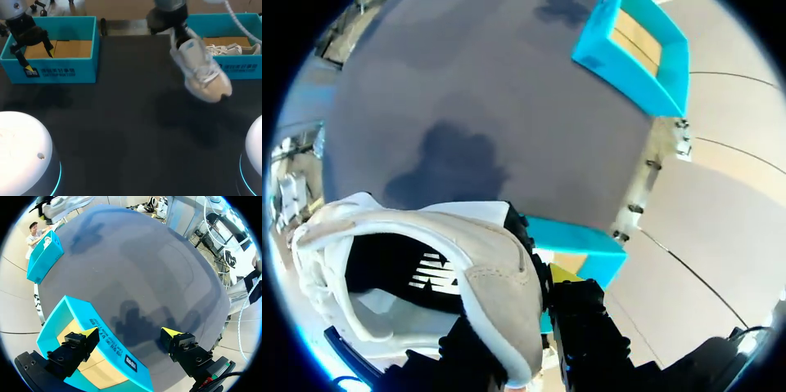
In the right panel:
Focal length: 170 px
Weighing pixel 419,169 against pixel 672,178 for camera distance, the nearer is pixel 419,169.
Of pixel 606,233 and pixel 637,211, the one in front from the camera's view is pixel 606,233.
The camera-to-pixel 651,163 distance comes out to 1.4 m.
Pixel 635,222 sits 1.6 m from the camera.
